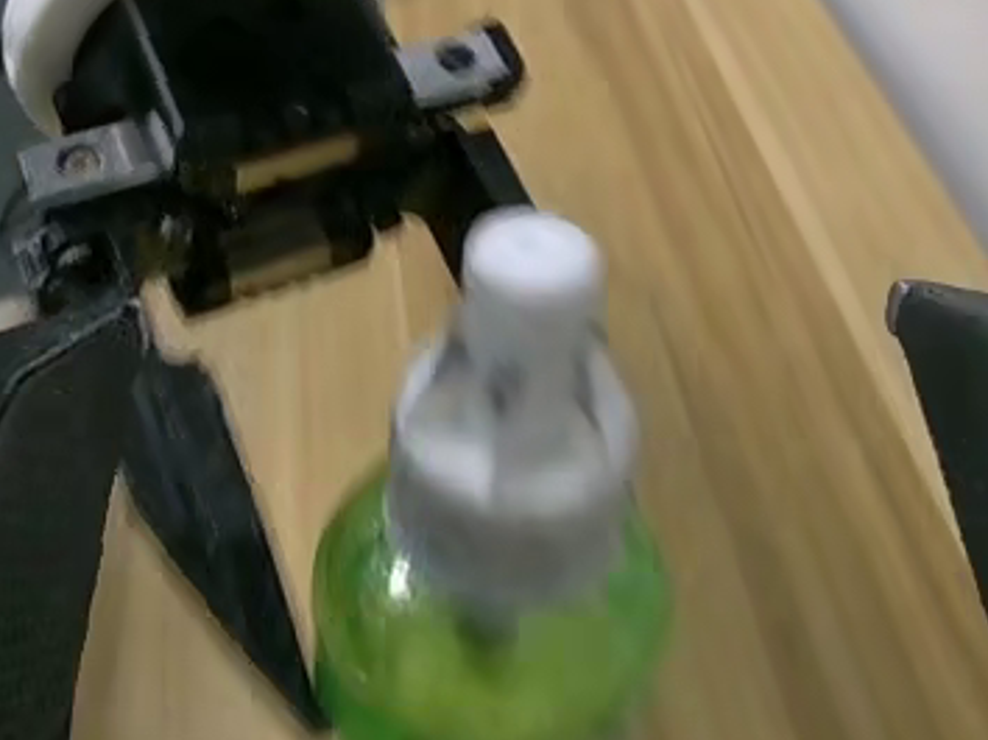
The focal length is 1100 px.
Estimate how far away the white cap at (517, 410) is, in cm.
13.0
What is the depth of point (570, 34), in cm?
45.2
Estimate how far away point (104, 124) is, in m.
0.165
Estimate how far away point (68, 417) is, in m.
0.084
